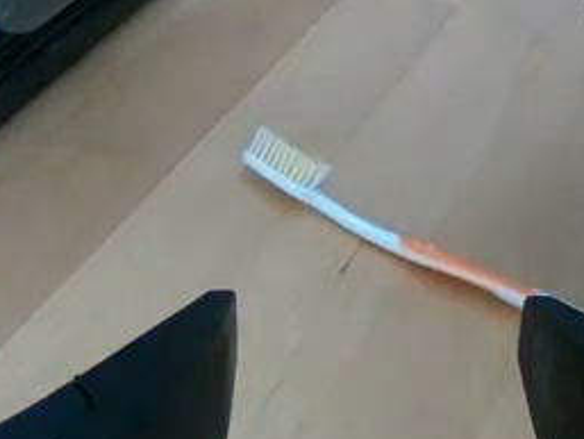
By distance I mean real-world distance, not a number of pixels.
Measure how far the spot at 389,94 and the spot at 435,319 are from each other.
The 3D distance between the spot at 389,94 and the spot at 435,319 comes to 103 mm.
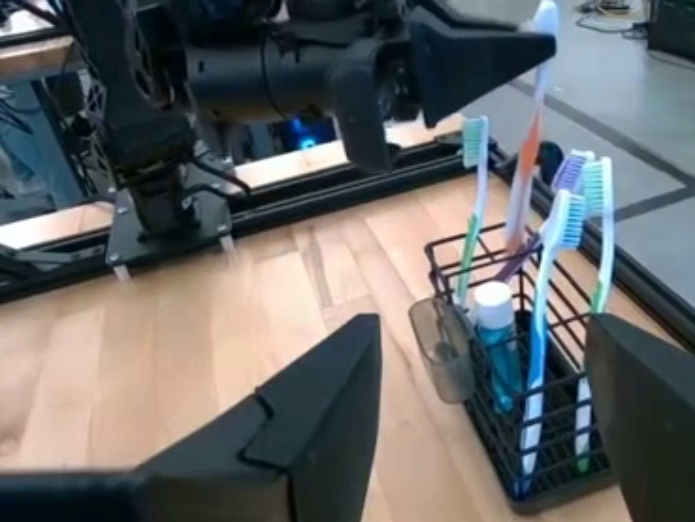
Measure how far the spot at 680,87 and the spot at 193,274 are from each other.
The 3D distance between the spot at 680,87 and the spot at 193,274 comes to 2894 mm.
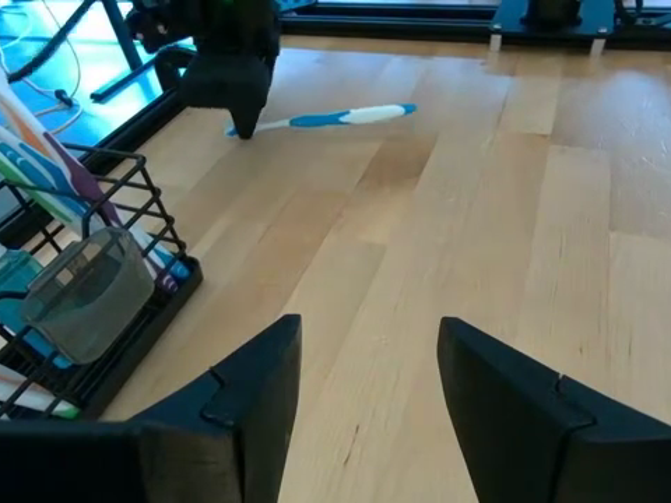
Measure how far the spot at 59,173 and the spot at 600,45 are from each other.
The 3D distance between the spot at 59,173 and the spot at 600,45 comes to 532 mm.
